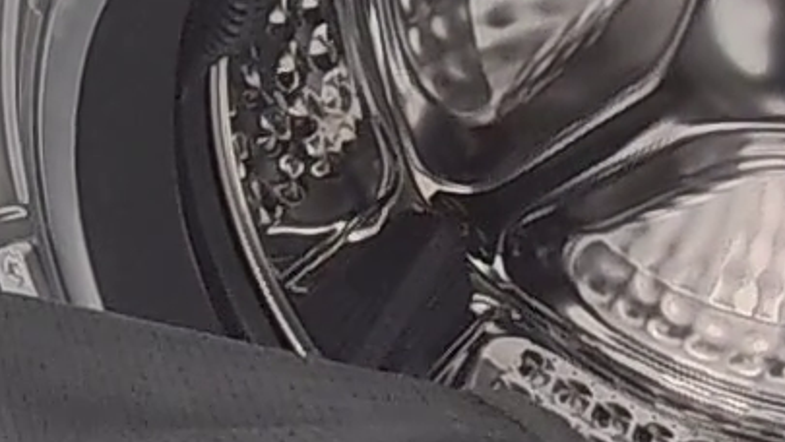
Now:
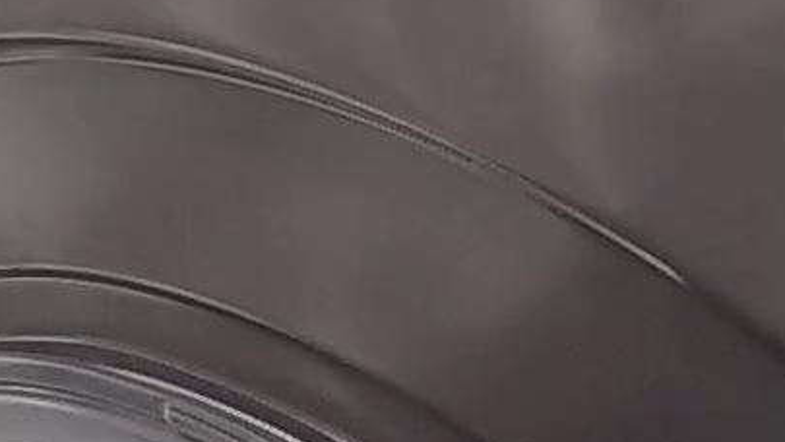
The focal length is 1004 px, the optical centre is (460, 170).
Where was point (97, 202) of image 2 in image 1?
out of view
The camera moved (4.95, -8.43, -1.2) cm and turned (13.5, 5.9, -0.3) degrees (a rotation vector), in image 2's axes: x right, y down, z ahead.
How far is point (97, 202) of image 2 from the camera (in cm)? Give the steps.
In image 1: out of view, so can't triangulate
Depth by eye ~ 18.2 cm
